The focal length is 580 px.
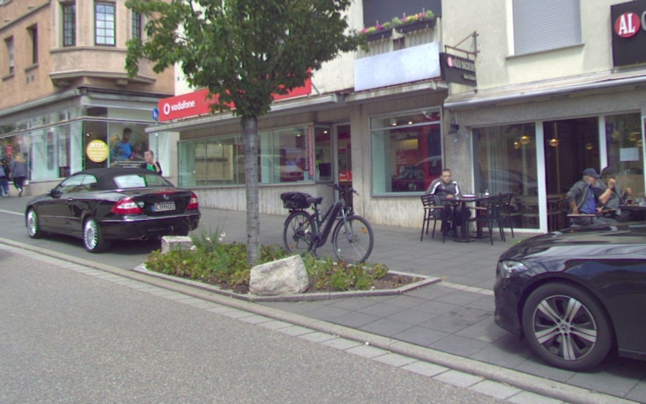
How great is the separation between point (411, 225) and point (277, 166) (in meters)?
5.08

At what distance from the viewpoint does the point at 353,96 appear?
12.5 metres

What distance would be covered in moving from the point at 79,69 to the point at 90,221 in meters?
12.1

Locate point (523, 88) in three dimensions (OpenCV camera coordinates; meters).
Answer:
(3.71, -2.01, 10.28)

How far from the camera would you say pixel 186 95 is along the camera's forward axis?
18.5 meters

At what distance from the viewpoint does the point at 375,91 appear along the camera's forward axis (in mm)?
12970

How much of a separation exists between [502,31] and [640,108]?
2880 millimetres

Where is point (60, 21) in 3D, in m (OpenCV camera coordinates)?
(-9.20, -6.22, 20.75)

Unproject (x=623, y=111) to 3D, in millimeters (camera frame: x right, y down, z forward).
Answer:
(5075, -1470, 9282)

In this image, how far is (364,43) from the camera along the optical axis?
8.53 m

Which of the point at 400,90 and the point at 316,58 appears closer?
the point at 316,58

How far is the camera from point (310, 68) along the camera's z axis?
25.9 ft

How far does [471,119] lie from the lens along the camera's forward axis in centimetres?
1107

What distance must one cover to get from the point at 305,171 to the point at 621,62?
9.33m

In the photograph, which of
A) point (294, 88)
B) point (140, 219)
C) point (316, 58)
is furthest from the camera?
point (140, 219)

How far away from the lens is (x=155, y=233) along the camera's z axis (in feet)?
33.0

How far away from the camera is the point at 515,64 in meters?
10.4

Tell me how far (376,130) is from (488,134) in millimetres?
2546

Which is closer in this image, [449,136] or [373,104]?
[449,136]

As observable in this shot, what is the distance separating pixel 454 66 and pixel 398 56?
1996 mm

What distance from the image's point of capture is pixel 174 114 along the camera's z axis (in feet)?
57.2

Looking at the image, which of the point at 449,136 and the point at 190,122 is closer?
the point at 449,136

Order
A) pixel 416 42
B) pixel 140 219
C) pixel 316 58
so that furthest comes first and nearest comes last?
1. pixel 416 42
2. pixel 140 219
3. pixel 316 58
